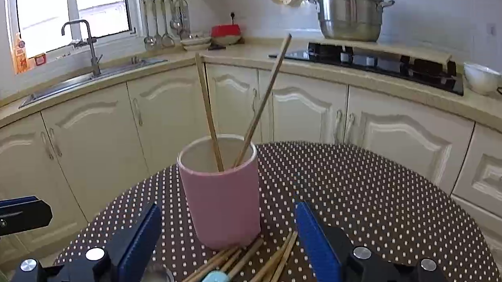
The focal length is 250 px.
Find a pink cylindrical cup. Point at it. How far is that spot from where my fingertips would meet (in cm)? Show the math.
Where the fingertips would meet: at (231, 212), depth ≈ 12.9 cm
Pink cylindrical cup: at (222, 199), depth ≈ 23.4 cm
Forward = object depth − fingertip depth = 23.4 − 12.9 = 10.5 cm
Right of the fingertips ≈ -0.8 cm
Down from the fingertips ≈ 1.7 cm
Straight-line distance = √(forward² + right² + down²) = √(10.5² + (-0.8)² + 1.7²) = 10.7 cm
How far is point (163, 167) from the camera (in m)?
1.325
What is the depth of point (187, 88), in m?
1.256
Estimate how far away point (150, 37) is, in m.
1.558
